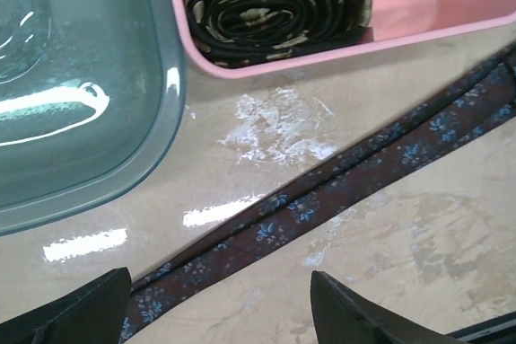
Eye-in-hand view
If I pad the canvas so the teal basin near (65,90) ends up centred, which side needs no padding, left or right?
right
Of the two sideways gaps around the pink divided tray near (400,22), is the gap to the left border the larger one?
yes
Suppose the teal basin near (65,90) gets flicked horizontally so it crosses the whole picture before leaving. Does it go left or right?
right
